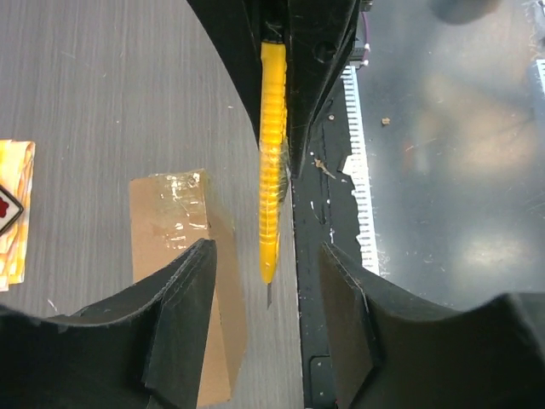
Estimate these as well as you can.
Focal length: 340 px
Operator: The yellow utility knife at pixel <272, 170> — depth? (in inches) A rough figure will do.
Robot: Roughly 6 in from the viewpoint.
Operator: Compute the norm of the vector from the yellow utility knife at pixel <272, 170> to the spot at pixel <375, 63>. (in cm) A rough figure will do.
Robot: Looks like 55 cm.
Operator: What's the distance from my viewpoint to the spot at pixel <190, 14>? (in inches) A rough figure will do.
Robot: Depth: 25 in.
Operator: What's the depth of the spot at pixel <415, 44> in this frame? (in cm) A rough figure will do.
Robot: It's roughly 61 cm from the lens.
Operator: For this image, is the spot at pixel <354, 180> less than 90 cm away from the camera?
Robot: yes
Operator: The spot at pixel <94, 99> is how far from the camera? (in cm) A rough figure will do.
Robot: That's 58 cm.
